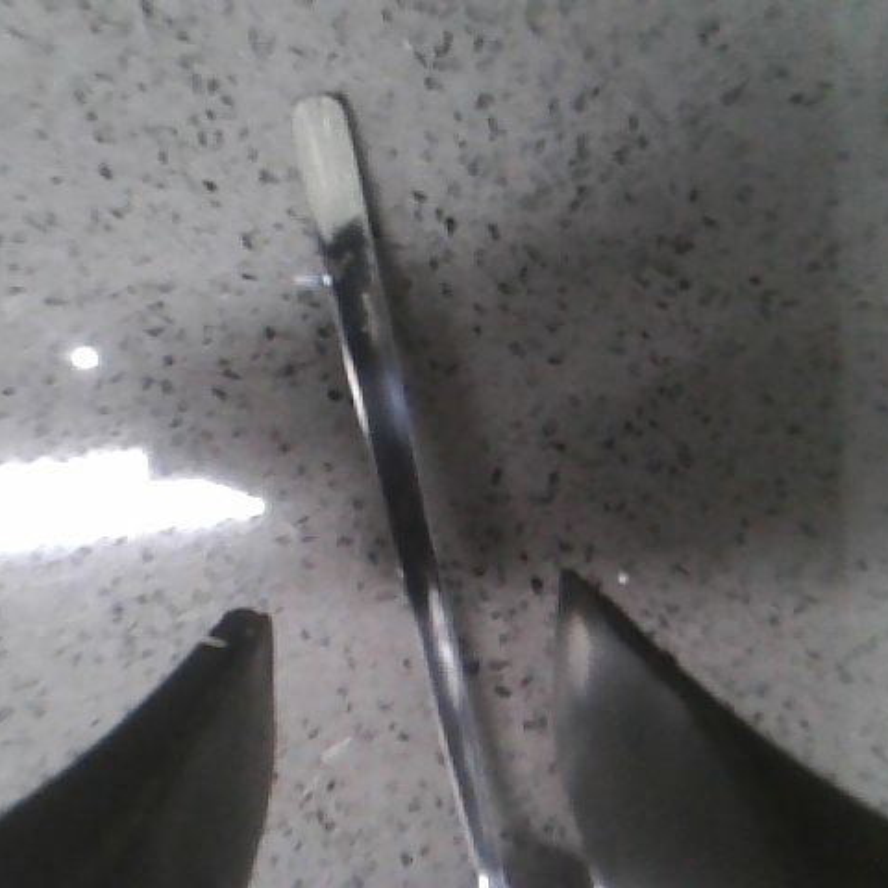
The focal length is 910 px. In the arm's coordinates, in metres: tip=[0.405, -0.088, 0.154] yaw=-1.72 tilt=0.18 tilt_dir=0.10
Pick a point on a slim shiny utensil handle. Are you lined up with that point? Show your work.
Slim shiny utensil handle: pixel (328, 165)
Going straight down, the gripper lands at: (434, 566)
Offset right in the image ≈ -0.015 m
Offset up in the image ≈ 0.067 m
Image right, in the arm's axes = (cos(yaw), sin(yaw)) = (cos(-1.72), sin(-1.72)) = (-0.149, -0.989)
Image up, in the arm's axes = (-sin(yaw), cos(yaw)) = (0.989, -0.149)
Move = offset right · image right + offset up · image up = -0.015 · (-0.149, -0.989) + 0.067 · (0.989, -0.149) = (0.068, 0.005) m
New position = tip + move = (0.405, -0.088) + (0.068, 0.005) = (0.473, -0.083) m
Distance to move = √(0.068² + 0.005²) = 0.068 m
Lined up (within 0.02 m)? 0.068 ≥ 0.02, so no
